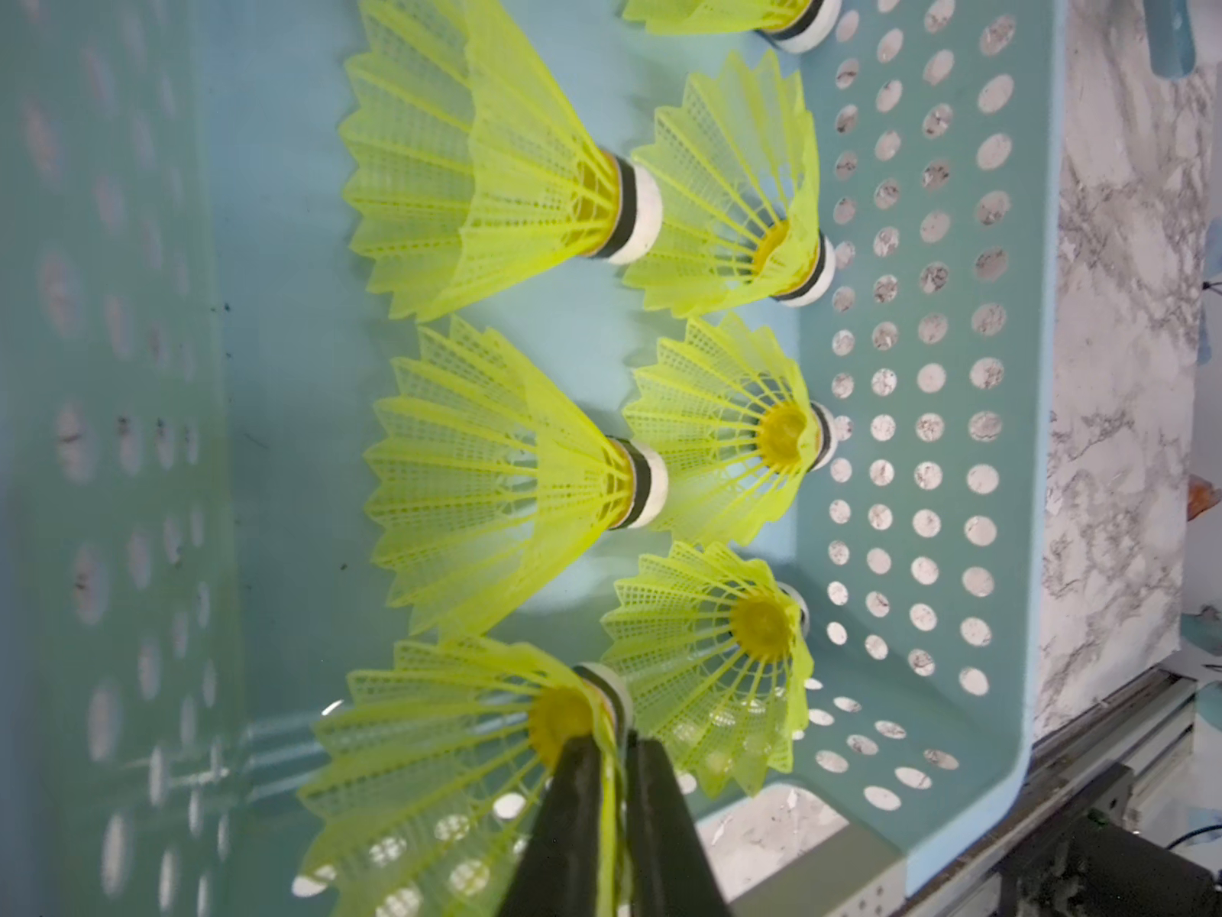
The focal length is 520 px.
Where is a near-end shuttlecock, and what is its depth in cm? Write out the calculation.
Location: (735, 428)
Edges: (657, 345), (777, 518)
Apparent size = √((777 - 657)² + (518 - 345)²) = 211 px
Physical size ≈ 6.7 cm
Distance from the camera = focal length · physical size / apparent size = 520 · 6.7 / 211 = 16.5 cm
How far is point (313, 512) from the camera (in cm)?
12.5
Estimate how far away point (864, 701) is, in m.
0.176
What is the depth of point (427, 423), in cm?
13.2
